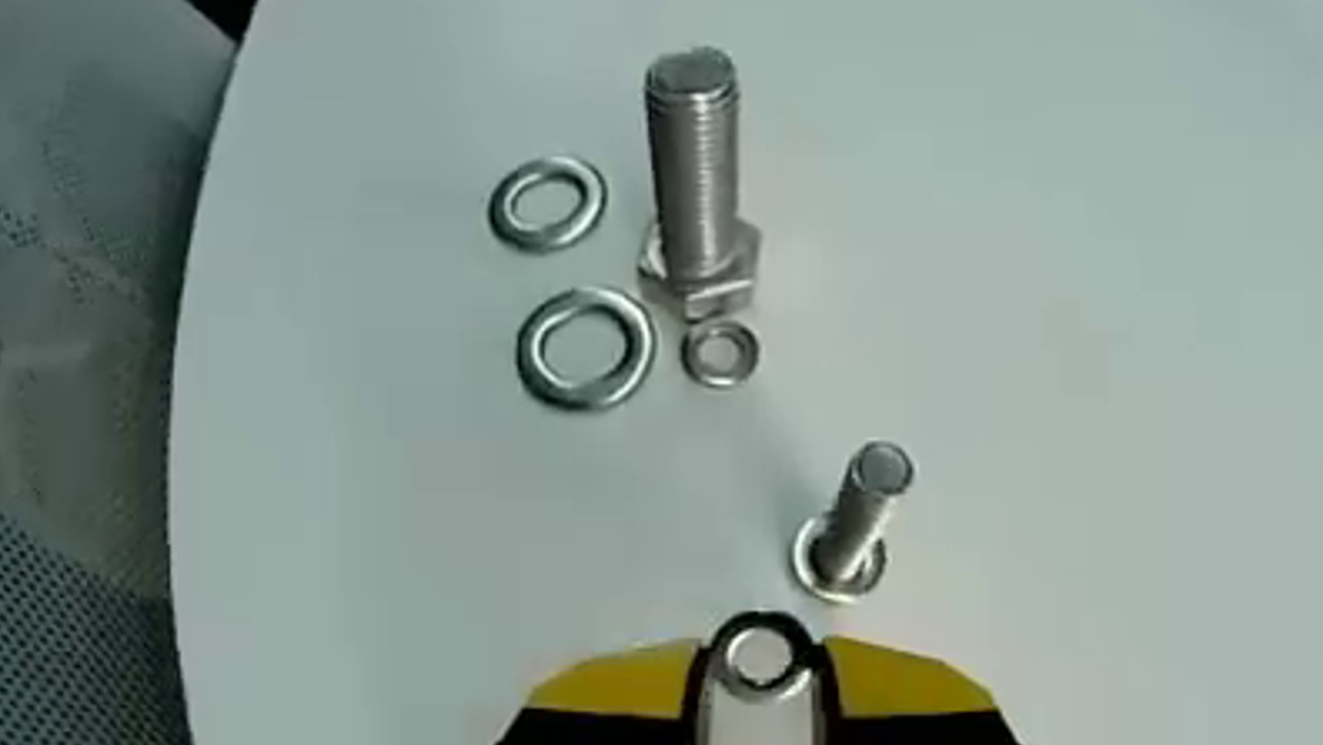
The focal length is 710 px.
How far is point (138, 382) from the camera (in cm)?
19.3
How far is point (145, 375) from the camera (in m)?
0.198
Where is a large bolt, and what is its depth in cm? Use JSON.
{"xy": [703, 248], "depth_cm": 16.8}
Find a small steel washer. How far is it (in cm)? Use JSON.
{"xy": [606, 389], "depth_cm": 17.1}
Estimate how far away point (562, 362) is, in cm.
17.8
